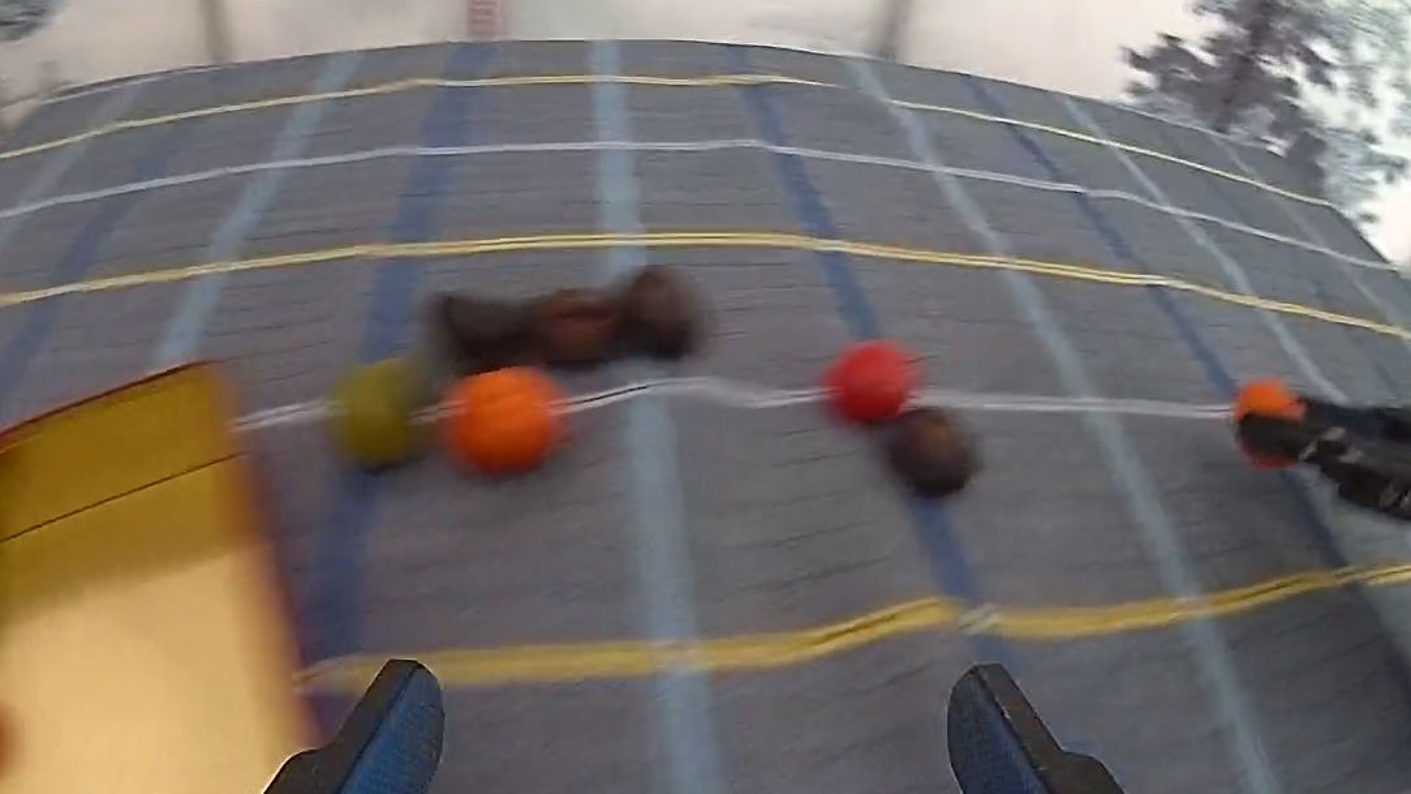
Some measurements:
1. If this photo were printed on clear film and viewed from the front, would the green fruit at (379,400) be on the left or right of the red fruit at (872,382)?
left
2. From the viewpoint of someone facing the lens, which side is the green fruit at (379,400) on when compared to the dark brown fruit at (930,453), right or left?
right
